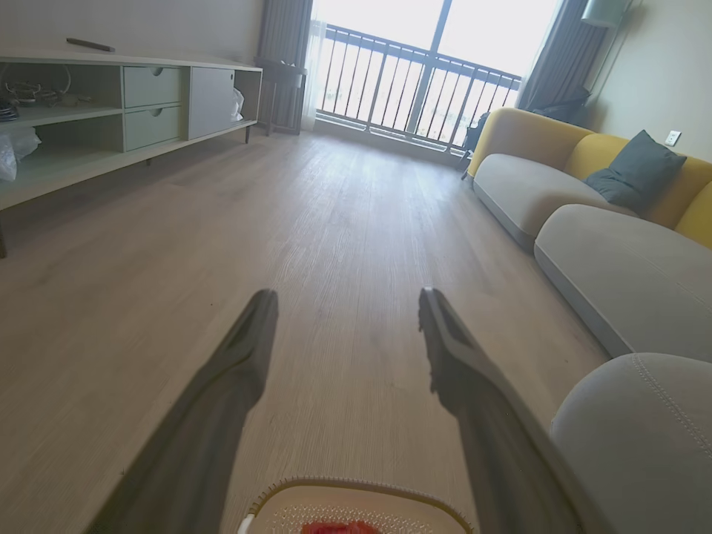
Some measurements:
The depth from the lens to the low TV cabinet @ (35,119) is 90.3 centimeters.
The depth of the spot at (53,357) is 71.5 centimeters.
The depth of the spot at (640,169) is 167.3 centimeters.
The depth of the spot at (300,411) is 74.1 centimeters.
